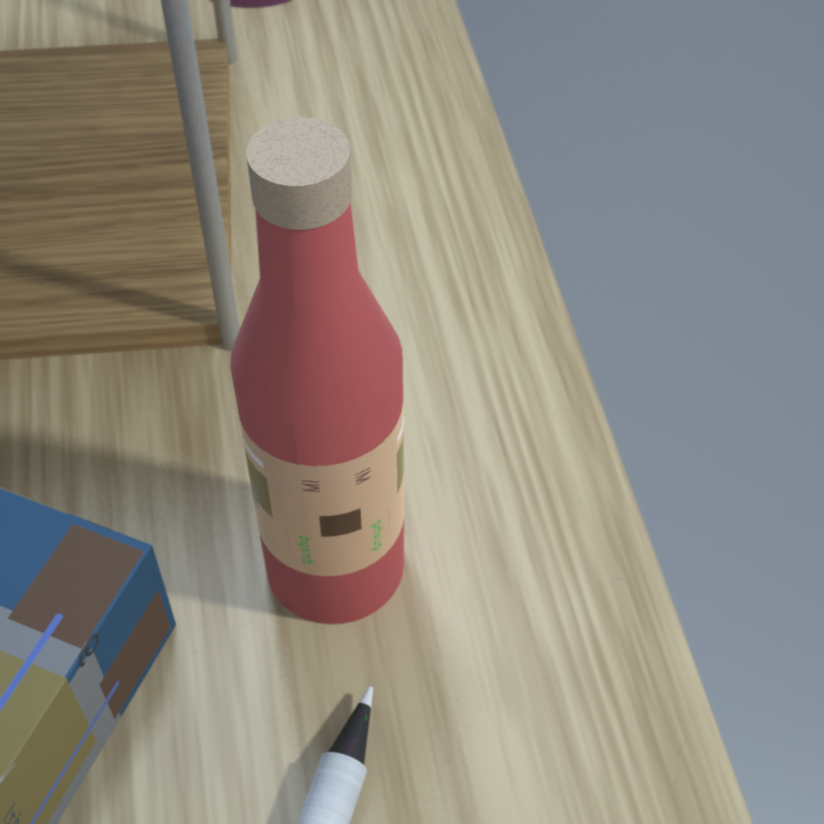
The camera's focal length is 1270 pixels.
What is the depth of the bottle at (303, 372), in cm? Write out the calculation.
Real size ~ 5.8 cm
Endpoints: (233, 384), (402, 356)
Size in pixels = sqrt((402 - 233)**2 + (384 - 356)**2) = 171 px
Distance from the camera = focal length * real size / size in pixels = 1270 * 5.8 / 171 = 43.1 cm
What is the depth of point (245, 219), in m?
0.68
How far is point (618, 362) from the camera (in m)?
1.73
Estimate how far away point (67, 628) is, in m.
0.46
